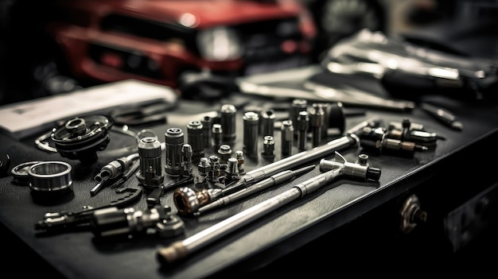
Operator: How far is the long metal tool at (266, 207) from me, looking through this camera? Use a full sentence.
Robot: Relative to the camera, the long metal tool at (266, 207) sits at a depth of 107.3 cm.
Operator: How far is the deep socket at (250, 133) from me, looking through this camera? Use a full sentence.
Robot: Relative to the camera, the deep socket at (250, 133) sits at a depth of 126.7 cm.
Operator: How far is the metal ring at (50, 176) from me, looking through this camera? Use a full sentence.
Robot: Relative to the camera, the metal ring at (50, 176) sits at a depth of 110.4 cm.
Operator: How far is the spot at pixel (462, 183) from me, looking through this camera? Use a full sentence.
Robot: Relative to the camera, the spot at pixel (462, 183) sits at a depth of 138.9 cm.
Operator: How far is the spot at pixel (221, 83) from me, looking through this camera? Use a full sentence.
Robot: Relative to the camera, the spot at pixel (221, 83) sits at a depth of 159.2 cm.
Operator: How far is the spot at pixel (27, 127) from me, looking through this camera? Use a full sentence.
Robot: Relative to the camera, the spot at pixel (27, 127) sits at a depth of 135.6 cm.
